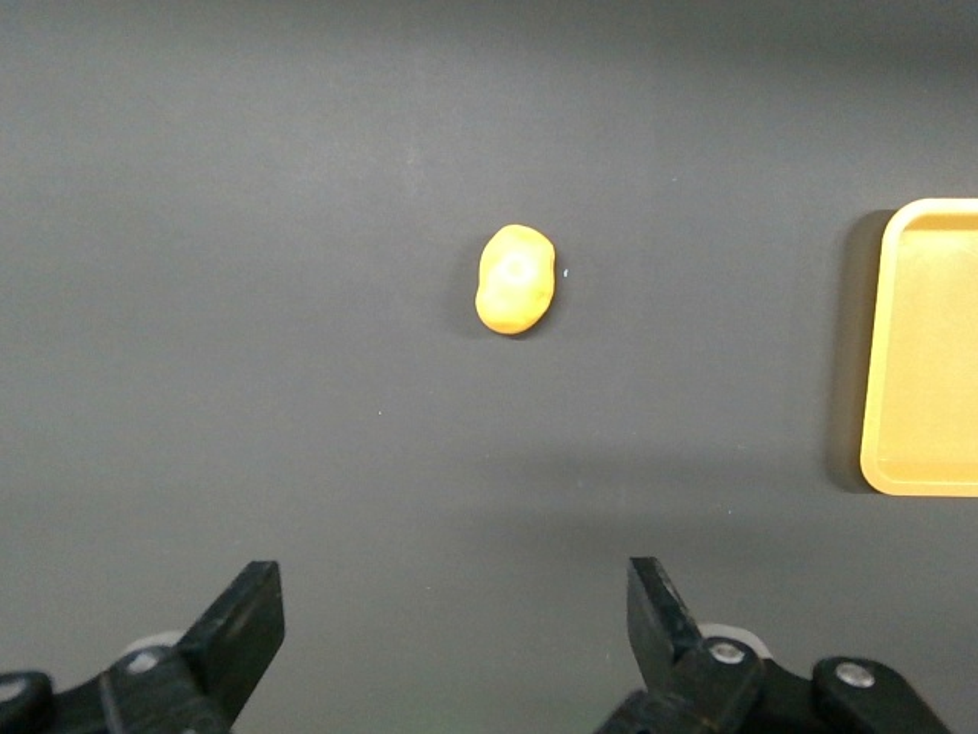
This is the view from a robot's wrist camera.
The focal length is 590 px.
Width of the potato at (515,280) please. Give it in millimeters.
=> About 66 mm
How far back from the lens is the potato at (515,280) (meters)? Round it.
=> About 0.50 m
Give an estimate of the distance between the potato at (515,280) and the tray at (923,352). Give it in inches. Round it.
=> About 15 in
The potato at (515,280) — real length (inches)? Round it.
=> About 4 in
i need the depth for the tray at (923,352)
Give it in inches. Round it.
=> About 21 in
